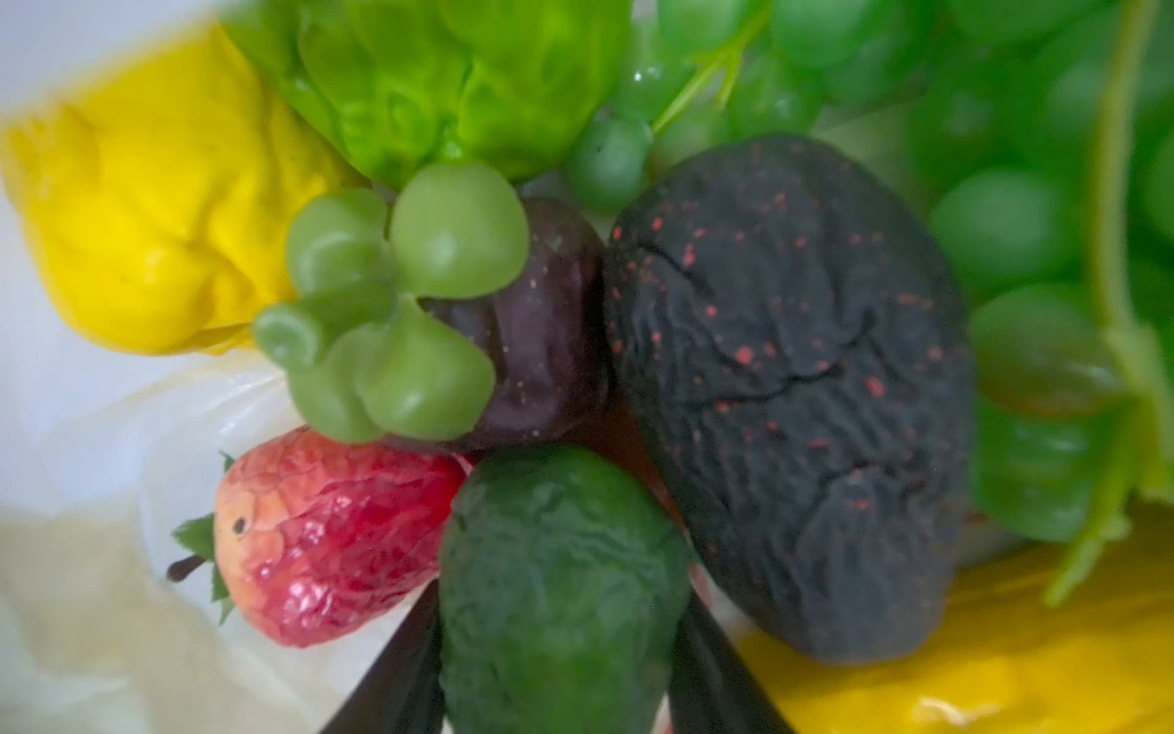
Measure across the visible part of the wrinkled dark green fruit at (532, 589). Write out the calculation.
Actual size ≈ 4.5 cm
Edge pixels: (439, 589), (691, 589)
Size in pixels = 691 − 439 = 252 px
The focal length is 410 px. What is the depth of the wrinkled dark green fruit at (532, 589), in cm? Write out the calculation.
Distance from the camera = focal length × actual size / size in pixels = 410 × 4.5 / 252 = 7.3 cm
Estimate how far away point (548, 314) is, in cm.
7.1
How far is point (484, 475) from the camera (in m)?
0.079
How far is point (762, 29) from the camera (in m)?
0.082
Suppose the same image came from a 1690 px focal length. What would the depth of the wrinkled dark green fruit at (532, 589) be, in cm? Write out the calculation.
Distance from the camera = focal length × actual size / size in pixels = 1690 × 4.5 / 252 = 30.2 cm
